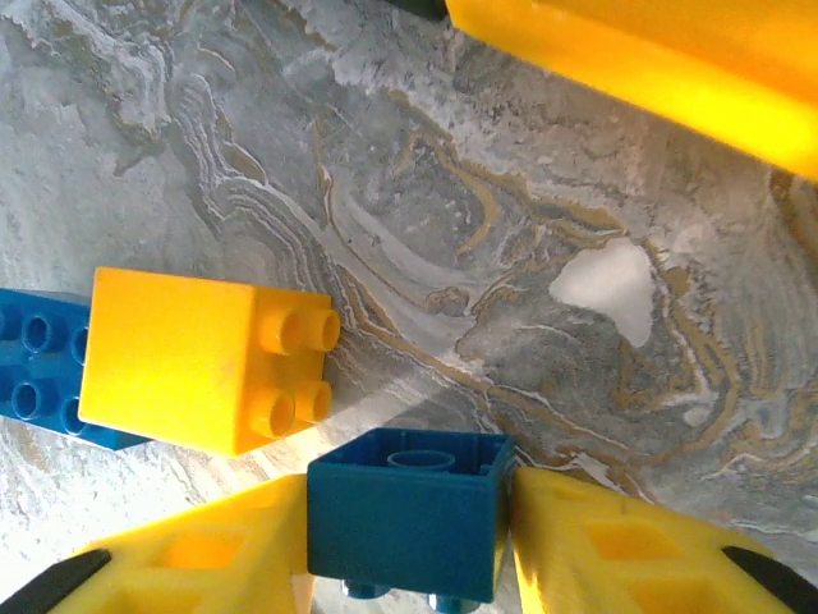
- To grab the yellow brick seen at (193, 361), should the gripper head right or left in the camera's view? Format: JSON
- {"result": "left"}
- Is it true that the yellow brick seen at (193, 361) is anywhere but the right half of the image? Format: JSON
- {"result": "yes"}
